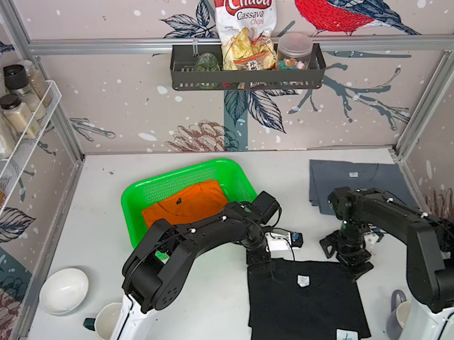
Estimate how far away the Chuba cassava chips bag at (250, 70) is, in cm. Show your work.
Physical span ≈ 14.6 cm
Edges: (223, 70), (276, 70)
Apparent span = 276 - 223 = 53 px
Focal length ≈ 340 px
Distance = focal length × physical span / apparent span = 340 × 14.6 / 53 = 93.7 cm
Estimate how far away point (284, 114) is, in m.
1.205
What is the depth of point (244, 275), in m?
0.927
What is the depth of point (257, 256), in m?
0.863
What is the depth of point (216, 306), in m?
0.879
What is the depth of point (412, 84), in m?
1.105
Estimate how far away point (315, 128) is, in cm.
123.6
